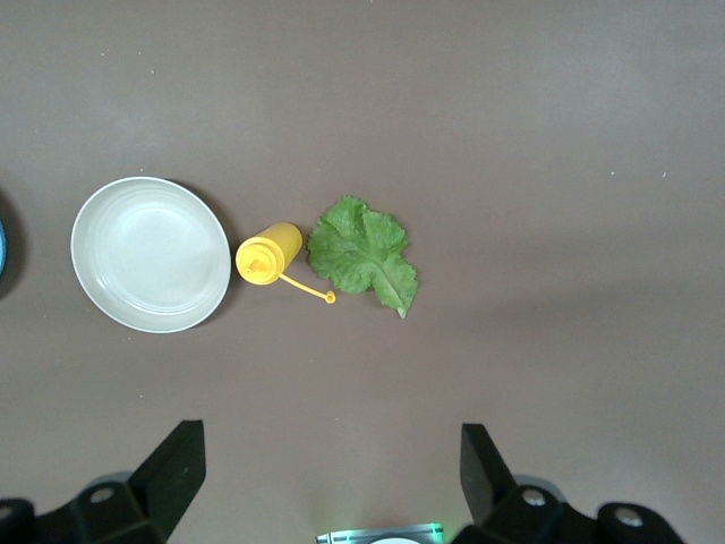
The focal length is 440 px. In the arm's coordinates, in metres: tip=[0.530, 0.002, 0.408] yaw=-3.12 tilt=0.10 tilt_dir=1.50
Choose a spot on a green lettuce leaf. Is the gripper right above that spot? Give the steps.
Green lettuce leaf: at (356, 243)
Spot straight below the gripper: (356, 253)
Offset right in the image ≈ 0.001 m
Offset up in the image ≈ 0.014 m
Image right, in the arm's axes = (cos(yaw), sin(yaw)) = (cos(-3.12), sin(-3.12)) = (-1.000, -0.022)
Image up, in the arm's axes = (-sin(yaw), cos(yaw)) = (0.022, -1.000)
Move = offset right * image right + offset up * image up = 0.001 * (-1.000, -0.022) + 0.014 * (0.022, -1.000) = (-0.001, -0.014) m
Target = tip + move = (0.530, 0.002) + (-0.001, -0.014) = (0.529, -0.012) m
Length of the move = sqrt((-0.001)^2 + (-0.014)^2) = 0.014 m
Lined up (within 0.02 m)? 0.014 < 0.02, so yes
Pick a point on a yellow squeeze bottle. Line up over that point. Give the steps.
Yellow squeeze bottle: at (263, 260)
Spot straight below the gripper: (356, 253)
Offset right in the image ≈ -0.084 m
Offset up in the image ≈ 0.019 m
Image right, in the arm's axes = (cos(yaw), sin(yaw)) = (cos(-3.12), sin(-3.12)) = (-1.000, -0.022)
Image up, in the arm's axes = (-sin(yaw), cos(yaw)) = (0.022, -1.000)
Move = offset right * image right + offset up * image up = -0.084 * (-1.000, -0.022) + 0.019 * (0.022, -1.000) = (0.084, -0.017) m
Target = tip + move = (0.530, 0.002) + (0.084, -0.017) = (0.614, -0.015) m
Length of the move = sqrt(0.084^2 + (-0.017)^2) = 0.086 m
Lined up before moving (within 0.02 m)? 0.086 >= 0.02, so no
